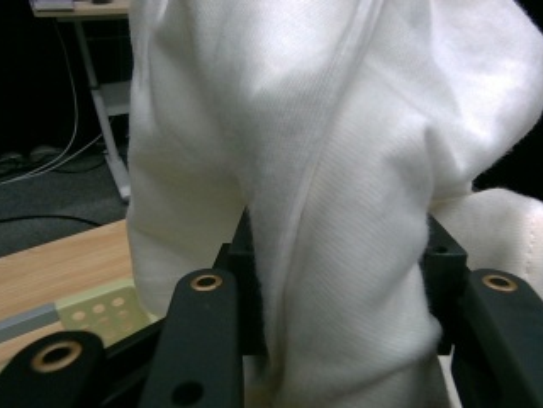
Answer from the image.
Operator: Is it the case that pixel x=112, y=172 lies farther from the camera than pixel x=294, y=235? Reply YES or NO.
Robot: YES.
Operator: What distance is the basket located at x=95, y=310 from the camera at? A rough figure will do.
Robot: 312 millimetres.
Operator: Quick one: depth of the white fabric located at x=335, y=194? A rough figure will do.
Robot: 61 millimetres.
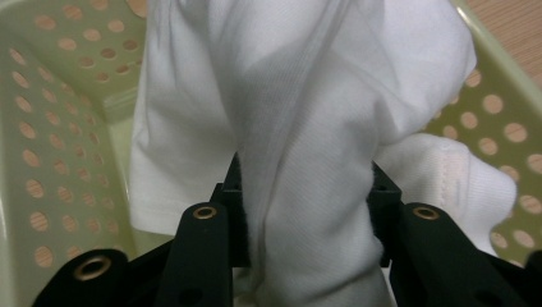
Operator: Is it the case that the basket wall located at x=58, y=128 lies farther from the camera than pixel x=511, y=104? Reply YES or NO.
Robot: YES.
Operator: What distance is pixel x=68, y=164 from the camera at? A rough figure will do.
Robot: 144 millimetres.
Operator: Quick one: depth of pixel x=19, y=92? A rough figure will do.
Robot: 133 millimetres.
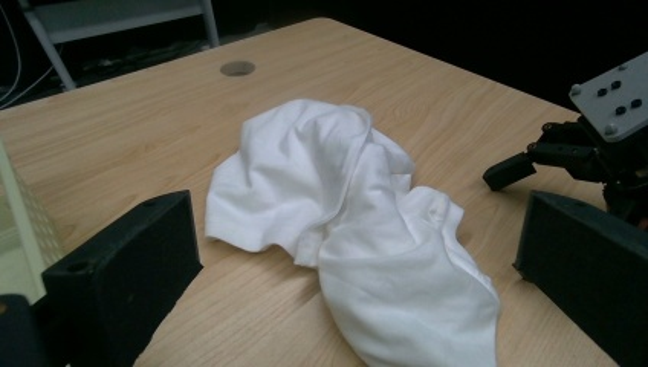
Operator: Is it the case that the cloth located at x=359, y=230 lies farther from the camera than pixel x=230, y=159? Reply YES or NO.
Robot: NO.
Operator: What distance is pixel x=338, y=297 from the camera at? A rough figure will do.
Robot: 198 millimetres.
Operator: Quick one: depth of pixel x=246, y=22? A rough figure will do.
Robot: 2013 millimetres.
